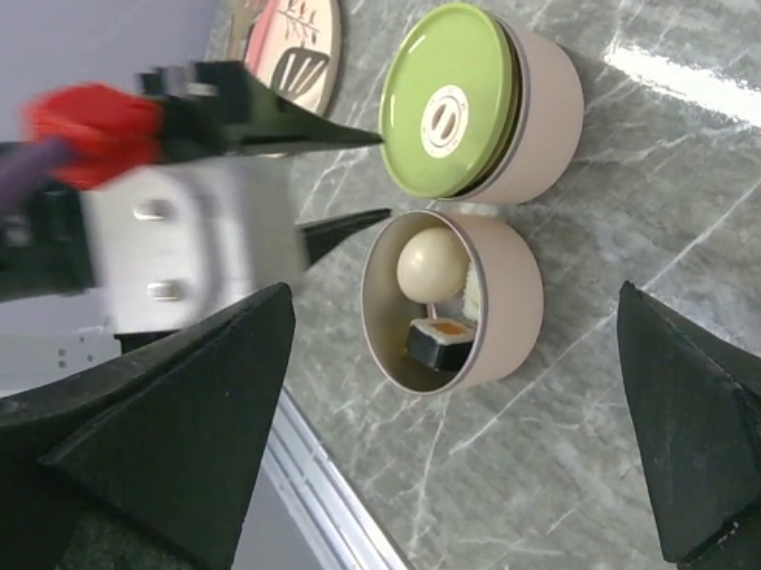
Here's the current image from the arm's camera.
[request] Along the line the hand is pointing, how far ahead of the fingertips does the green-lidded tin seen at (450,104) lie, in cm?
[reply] 20.5
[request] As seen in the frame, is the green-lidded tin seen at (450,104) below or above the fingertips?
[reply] above
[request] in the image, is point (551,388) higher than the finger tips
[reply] no
